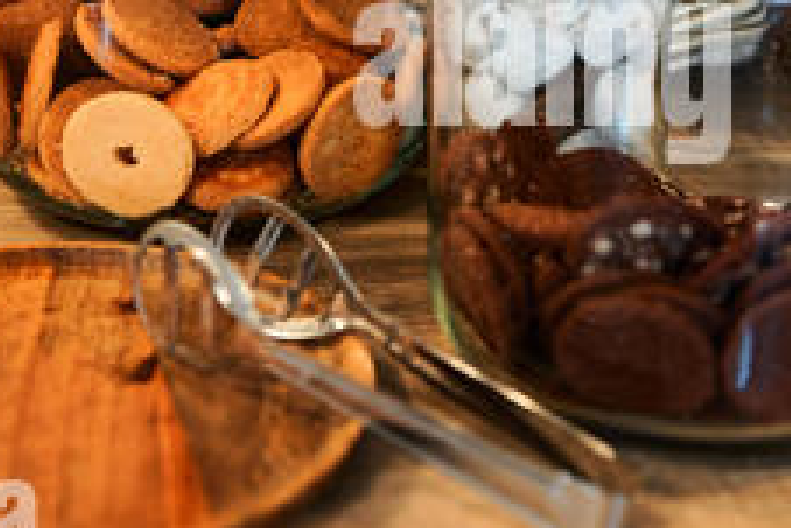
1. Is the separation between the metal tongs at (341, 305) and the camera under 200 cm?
yes
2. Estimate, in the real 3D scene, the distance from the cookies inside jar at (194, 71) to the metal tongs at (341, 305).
118 mm
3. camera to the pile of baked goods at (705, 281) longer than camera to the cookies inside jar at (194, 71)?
no
